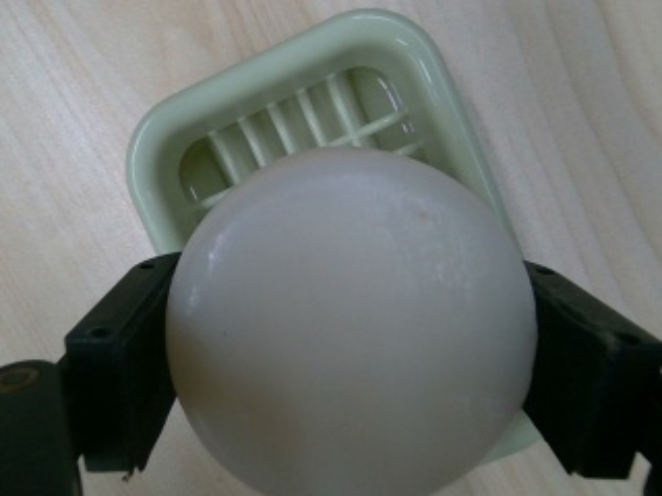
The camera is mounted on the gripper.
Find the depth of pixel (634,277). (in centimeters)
15.1cm

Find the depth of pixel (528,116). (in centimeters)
14.2cm

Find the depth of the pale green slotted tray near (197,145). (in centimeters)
12.1cm

